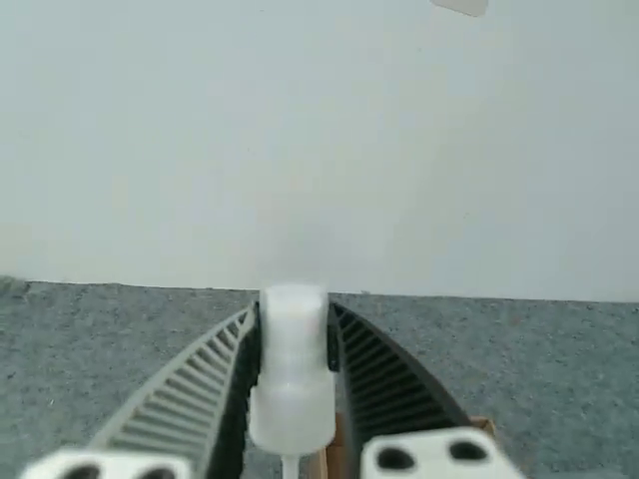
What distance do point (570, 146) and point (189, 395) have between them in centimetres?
49.4

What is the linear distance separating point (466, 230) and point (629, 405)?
236mm

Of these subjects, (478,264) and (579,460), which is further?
(478,264)

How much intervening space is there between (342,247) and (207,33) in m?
0.26

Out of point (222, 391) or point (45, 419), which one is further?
point (45, 419)

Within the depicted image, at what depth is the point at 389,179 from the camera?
0.47m

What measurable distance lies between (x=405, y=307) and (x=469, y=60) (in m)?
0.26

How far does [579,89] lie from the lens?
43.3cm

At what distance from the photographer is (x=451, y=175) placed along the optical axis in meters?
0.47

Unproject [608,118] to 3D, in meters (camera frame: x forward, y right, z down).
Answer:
(0.453, 0.291, -0.126)

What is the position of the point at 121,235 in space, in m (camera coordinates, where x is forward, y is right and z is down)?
(0.474, -0.207, -0.009)

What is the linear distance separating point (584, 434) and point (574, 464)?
38 millimetres

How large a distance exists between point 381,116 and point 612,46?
0.22 meters

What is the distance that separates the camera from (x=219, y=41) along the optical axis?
375 millimetres

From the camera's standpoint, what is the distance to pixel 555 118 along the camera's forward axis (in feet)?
1.47

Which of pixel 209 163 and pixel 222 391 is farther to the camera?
pixel 209 163

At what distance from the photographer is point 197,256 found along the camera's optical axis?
0.50 m

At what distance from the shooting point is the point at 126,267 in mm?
500

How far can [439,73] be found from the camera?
1.346ft

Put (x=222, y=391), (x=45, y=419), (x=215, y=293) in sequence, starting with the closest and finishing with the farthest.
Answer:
(x=222, y=391) < (x=45, y=419) < (x=215, y=293)

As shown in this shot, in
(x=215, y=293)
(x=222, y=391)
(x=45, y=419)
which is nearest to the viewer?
(x=222, y=391)

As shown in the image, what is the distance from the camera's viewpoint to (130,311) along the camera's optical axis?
1.464ft

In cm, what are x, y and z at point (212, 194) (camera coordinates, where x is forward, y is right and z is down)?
(45.7, -10.8, -5.0)
